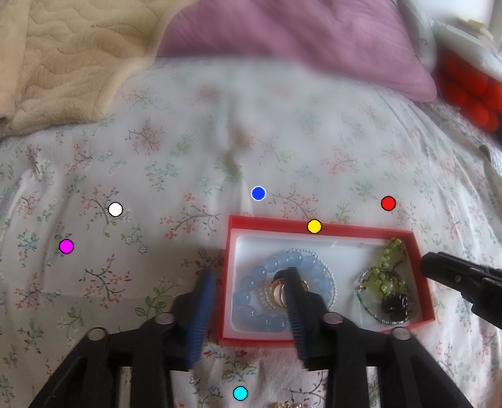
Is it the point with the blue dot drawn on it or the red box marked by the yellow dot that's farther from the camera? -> the point with the blue dot drawn on it
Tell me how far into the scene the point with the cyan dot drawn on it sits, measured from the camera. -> 14.8cm
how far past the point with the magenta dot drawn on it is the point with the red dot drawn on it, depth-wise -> 7.6cm
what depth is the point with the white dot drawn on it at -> 22.9cm
